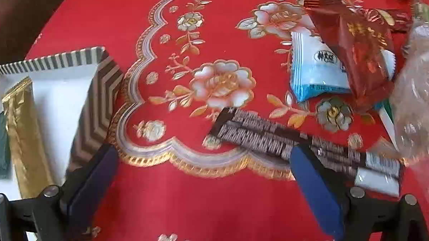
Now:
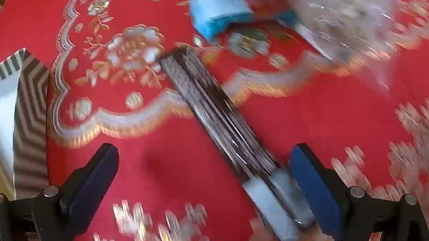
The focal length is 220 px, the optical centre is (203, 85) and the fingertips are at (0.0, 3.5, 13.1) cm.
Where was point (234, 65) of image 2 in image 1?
[316, 134]
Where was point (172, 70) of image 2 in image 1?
[261, 126]
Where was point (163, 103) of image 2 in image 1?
[241, 155]
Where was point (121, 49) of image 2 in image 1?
[209, 81]
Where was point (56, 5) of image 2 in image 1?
[141, 4]
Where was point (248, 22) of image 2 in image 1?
[339, 94]
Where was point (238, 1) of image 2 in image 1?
[339, 74]
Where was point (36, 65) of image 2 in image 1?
[112, 68]
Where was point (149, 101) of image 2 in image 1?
[228, 148]
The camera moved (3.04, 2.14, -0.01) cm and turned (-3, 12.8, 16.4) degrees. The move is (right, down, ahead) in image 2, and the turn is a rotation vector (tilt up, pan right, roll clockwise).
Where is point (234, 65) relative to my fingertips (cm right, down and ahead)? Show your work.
Same point in image 1: (316, 134)
Lens distortion: too large to triangulate
Estimated depth ≈ 14.6 cm
Right of the camera = (x - centre x) * depth / focal length = (234 - 203) * 14.6 / 220 = 2.1 cm
Down from the camera = (y - centre y) * depth / focal length = (65 - 85) * 14.6 / 220 = -1.3 cm
Offset = (right, down, depth) - fingertips = (2.1, -1.3, 14.6) - (0.0, 3.5, 13.1) = (2.1, -4.8, 1.5) cm
Between the fingers? no
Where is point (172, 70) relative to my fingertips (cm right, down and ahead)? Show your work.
Same point in image 1: (261, 126)
Lens distortion: small
Corrected for the turn = (261, 126) rotated by (3, -12.8, -16.4) degrees = (218, 103)
Disparity in x = 218 - 172 = 46 px
Pixels from centre = 218 - 203 = 15 px
Depth = (focal length * move right - pixels from centre * move ahead) / disparity = (220 * 3.04 - 15 * (-0.01)) / 46 = (668.8 - (-0.15)) / 46 = 668.95 / 46 = 14.5 cm
Right of the camera = (x - centre x) * depth / focal length = (172 - 203) * 14.5 / 220 = -2.0 cm
Down from the camera = (y - centre y) * depth / focal length = (70 - 85) * 14.5 / 220 = -1.0 cm
Offset = (right, down, depth) - fingertips = (-2.0, -1.0, 14.5) - (0.0, 3.5, 13.1) = (-2.0, -4.5, 1.4) cm
Between the fingers? no
